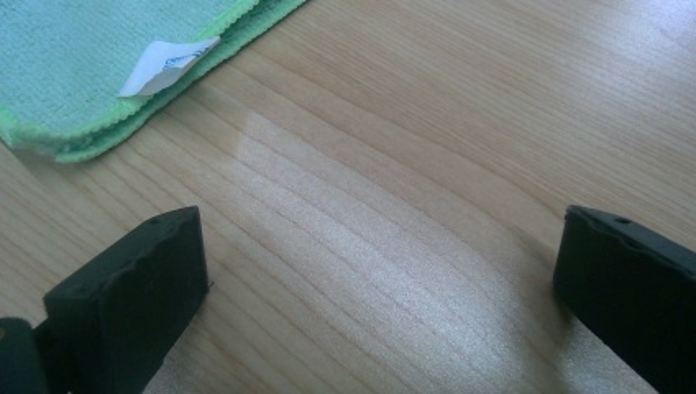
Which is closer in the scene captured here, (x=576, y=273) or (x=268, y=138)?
(x=576, y=273)

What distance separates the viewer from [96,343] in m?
0.054

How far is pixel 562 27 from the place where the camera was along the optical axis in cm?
14.0

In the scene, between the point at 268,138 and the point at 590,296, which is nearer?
the point at 590,296

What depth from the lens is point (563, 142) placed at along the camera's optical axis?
4.59 inches

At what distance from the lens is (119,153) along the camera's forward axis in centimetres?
11.4

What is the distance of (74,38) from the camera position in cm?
13.2

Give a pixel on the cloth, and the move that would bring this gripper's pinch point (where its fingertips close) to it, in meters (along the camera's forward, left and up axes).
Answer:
(91,56), offset (0.015, 0.101, 0.057)

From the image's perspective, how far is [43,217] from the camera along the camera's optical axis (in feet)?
0.344

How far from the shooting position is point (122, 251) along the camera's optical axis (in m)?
0.063

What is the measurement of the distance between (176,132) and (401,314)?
9.1 cm

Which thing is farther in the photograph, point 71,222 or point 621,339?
point 71,222

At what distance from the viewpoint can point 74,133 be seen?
0.109m

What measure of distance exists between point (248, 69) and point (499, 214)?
9.9cm

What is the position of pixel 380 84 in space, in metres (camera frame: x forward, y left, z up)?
(0.127, -0.012, 0.040)

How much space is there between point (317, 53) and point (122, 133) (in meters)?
0.073

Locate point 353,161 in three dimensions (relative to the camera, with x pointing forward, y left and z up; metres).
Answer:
(0.113, -0.002, 0.011)

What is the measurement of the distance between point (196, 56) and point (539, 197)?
116 millimetres
